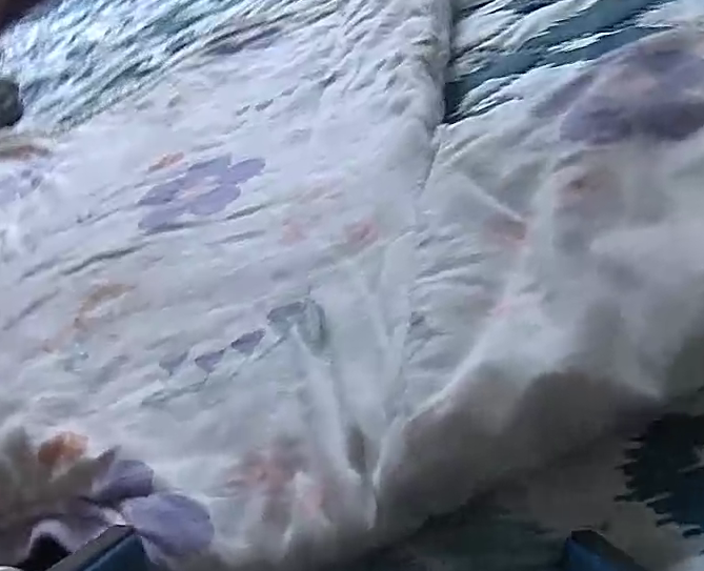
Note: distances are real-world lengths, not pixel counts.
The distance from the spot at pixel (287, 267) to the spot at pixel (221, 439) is 61 mm.
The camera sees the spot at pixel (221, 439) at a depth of 194 mm.
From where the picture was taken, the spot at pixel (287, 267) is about 233 mm away.
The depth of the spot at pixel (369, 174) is 246 mm.
